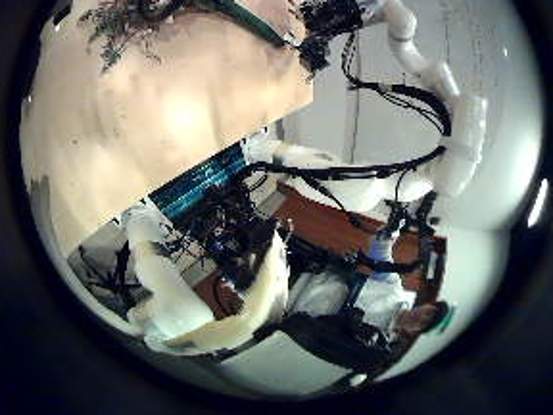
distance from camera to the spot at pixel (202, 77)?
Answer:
21.3 centimetres
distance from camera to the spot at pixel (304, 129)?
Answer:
122.2 centimetres
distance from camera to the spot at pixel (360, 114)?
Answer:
81.3 centimetres
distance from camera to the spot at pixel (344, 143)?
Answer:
108.8 centimetres
